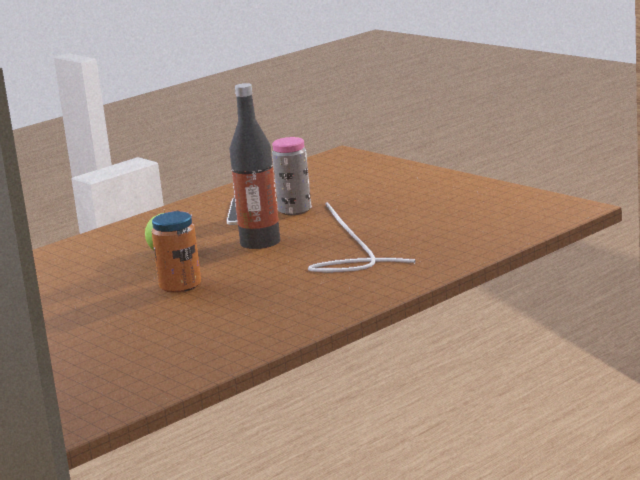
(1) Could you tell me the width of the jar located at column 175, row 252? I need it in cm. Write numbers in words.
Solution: seven centimetres
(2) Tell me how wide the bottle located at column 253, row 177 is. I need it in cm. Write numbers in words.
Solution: seven centimetres
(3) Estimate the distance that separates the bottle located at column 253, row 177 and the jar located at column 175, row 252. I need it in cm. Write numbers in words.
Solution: twenty-four centimetres
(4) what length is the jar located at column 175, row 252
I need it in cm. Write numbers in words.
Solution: fourteen centimetres
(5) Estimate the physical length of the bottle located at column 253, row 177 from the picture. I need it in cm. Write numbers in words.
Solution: thirty-one centimetres
